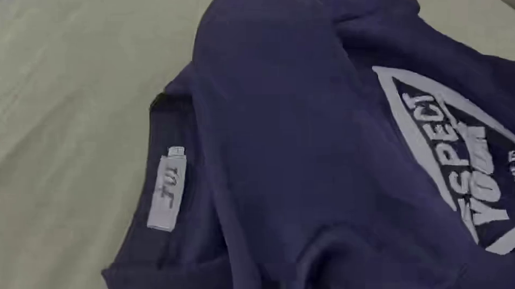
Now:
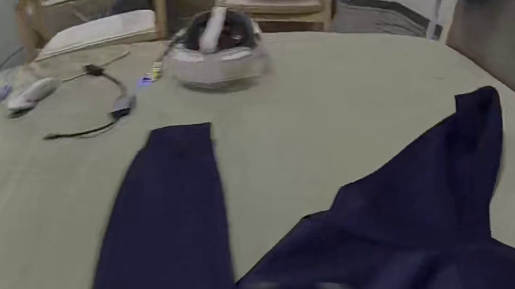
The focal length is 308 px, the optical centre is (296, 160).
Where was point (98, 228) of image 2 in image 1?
[181, 31]
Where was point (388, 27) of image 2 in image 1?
out of view
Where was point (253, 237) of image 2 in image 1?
hidden
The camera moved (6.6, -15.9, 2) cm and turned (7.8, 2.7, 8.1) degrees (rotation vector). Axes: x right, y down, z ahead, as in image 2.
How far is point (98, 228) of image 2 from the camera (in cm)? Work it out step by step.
Match in image 1: (181, 31)
Lens distortion: too large to triangulate
Estimated depth ~ 30.0 cm
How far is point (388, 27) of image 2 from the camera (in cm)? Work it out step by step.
Match in image 1: out of view, so can't triangulate
Estimated depth ~ 281.8 cm
